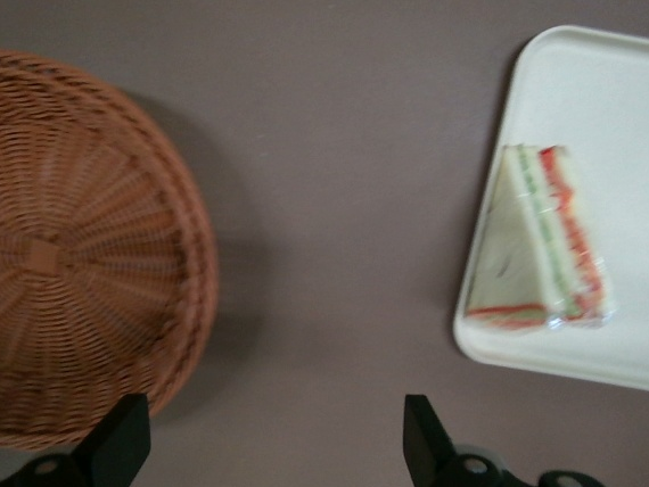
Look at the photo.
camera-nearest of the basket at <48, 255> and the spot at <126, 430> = The spot at <126, 430>.
